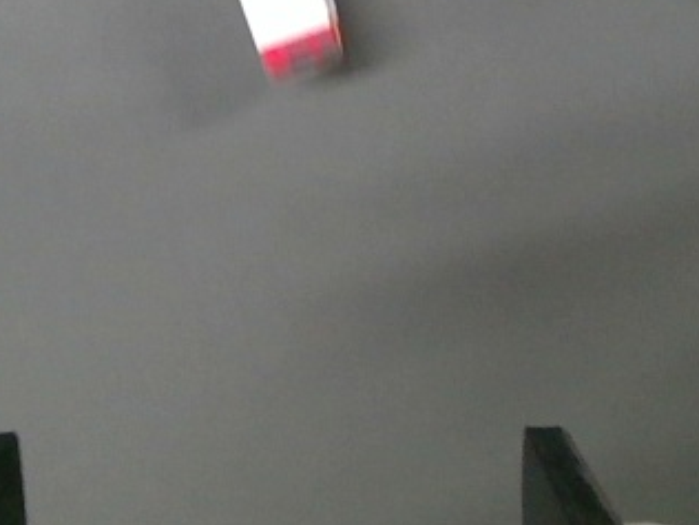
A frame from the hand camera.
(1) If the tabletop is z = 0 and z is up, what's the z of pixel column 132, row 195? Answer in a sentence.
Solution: Relative to the tabletop, the height of pixel column 132, row 195 is 0.0 centimeters.
